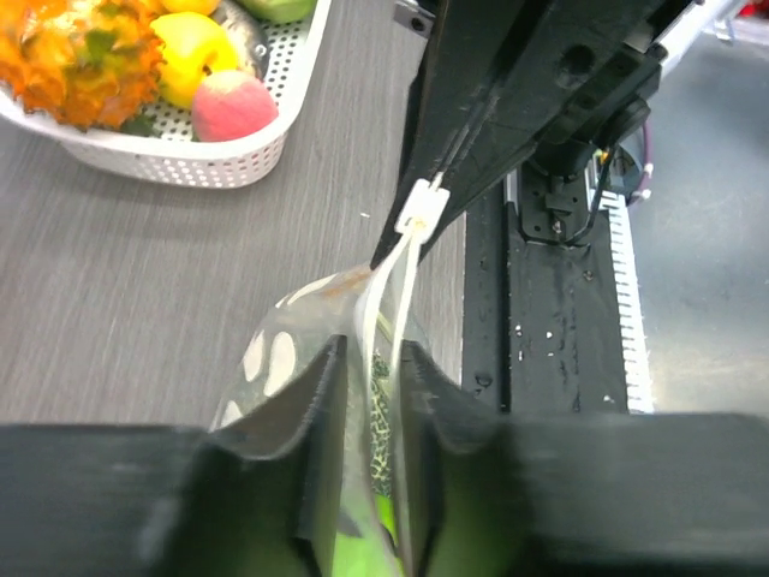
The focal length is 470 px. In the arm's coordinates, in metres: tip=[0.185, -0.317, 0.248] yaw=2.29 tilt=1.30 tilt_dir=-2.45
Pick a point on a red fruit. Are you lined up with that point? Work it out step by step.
Red fruit: at (233, 105)
Where the gripper would land if it went straight down: (375, 348)
Offset right in the picture ≈ -0.101 m
Offset up in the picture ≈ 0.244 m
Picture right, in the arm's axes = (cos(yaw), sin(yaw)) = (cos(2.29), sin(2.29)) = (-0.659, 0.752)
Picture up, in the arm's axes = (-sin(yaw), cos(yaw)) = (-0.752, -0.659)
Move = offset right × picture right + offset up × picture up = -0.101 × (-0.659, 0.752) + 0.244 × (-0.752, -0.659) = (-0.117, -0.237) m
New position = tip + move = (0.185, -0.317) + (-0.117, -0.237) = (0.068, -0.554) m
Length of the move = √((-0.117)² + (-0.237)²) = 0.264 m
Lined up (within 0.02 m)? 0.264 ≥ 0.02, so no
